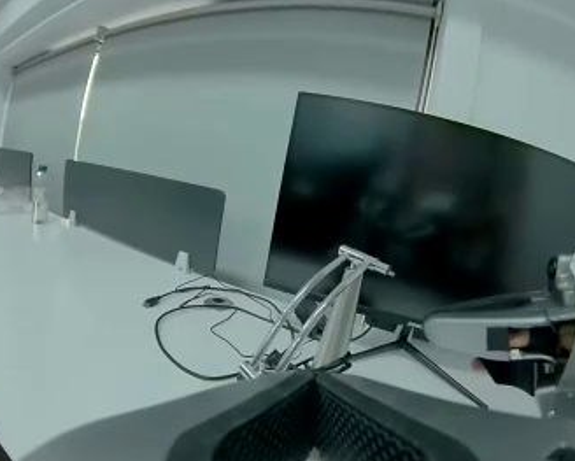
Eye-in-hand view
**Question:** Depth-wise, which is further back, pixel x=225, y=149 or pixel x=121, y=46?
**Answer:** Pixel x=121, y=46.

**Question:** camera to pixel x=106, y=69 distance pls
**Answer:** Roughly 128.5 centimetres.

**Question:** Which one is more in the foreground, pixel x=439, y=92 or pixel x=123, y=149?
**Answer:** Pixel x=439, y=92.

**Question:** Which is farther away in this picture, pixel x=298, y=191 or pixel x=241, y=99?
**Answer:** Pixel x=241, y=99.

